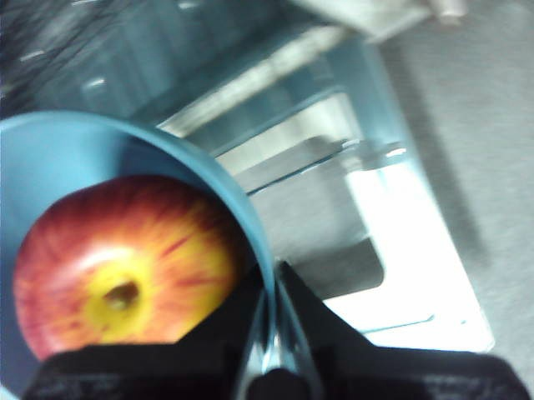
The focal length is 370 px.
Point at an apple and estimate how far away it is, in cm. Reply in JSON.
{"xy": [126, 279], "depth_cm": 11.3}
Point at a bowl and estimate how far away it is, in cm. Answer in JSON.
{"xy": [238, 209], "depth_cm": 9.9}
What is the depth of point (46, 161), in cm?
13.0
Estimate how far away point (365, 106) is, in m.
0.228
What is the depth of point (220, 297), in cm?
11.4
